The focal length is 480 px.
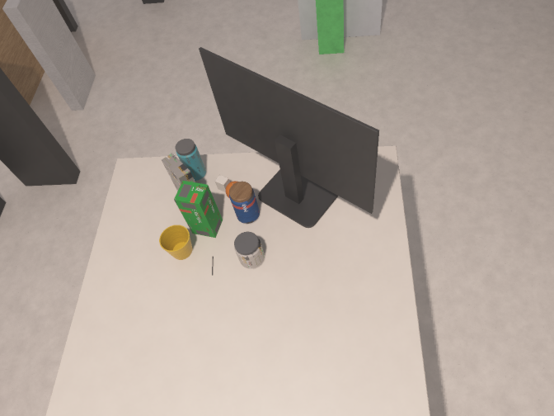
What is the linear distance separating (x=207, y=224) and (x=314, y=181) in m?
0.341

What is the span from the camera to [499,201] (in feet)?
7.862

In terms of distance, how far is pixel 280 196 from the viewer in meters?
1.528

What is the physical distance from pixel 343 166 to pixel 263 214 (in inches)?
14.98

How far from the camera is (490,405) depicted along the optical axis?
189.8cm

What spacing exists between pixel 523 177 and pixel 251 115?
1770mm

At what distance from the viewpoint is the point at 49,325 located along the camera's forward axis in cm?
234.6

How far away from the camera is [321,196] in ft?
4.948

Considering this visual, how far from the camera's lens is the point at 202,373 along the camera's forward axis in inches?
49.79

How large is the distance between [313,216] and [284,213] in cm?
9.1

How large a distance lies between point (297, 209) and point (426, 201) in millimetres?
1195

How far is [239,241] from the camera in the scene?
135.3 centimetres

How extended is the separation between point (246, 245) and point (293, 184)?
0.767 feet

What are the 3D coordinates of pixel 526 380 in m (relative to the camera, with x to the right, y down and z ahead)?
(1.029, 0.713, 1.928)

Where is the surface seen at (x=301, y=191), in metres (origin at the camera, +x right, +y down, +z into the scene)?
(0.075, -0.052, 1.466)

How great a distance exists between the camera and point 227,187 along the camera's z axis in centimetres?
151.8

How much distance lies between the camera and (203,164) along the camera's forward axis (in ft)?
5.214

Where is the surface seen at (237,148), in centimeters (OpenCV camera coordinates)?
(-22.8, -35.0, 280.9)
